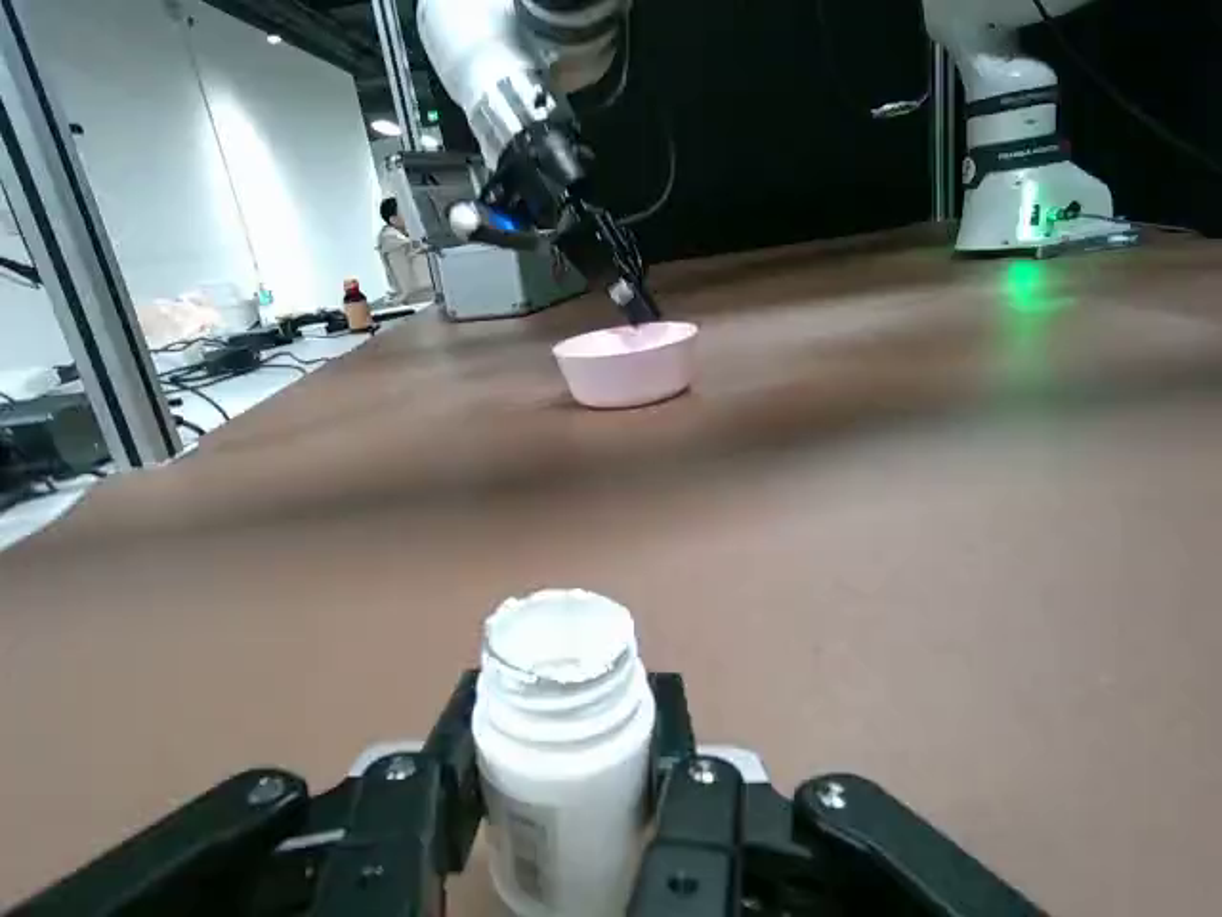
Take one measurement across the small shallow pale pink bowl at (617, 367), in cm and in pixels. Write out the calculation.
Physical size ≈ 10.5 cm
Opposite edges: (563, 376), (694, 357)
Size in the image = √((694 - 563)² + (376 - 357)²) = 132 px
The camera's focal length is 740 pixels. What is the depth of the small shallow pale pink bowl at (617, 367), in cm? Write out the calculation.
Distance from the camera = focal length · physical size / size in the image = 740 · 10.5 / 132 = 58.9 cm
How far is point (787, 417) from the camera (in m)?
0.503
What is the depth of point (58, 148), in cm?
53.3
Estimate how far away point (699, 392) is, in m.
0.598
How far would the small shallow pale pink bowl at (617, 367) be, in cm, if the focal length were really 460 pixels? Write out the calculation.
Distance from the camera = focal length · physical size / size in the image = 460 · 10.5 / 132 = 36.6 cm
